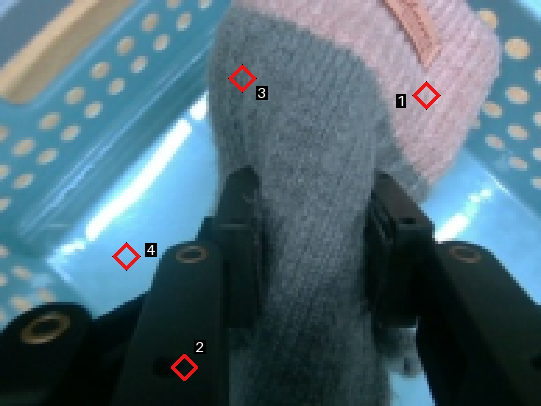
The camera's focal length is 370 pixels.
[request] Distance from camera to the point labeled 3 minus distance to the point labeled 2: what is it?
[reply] ~5.0 centimetres
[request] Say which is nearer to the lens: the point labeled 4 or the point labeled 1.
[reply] the point labeled 1
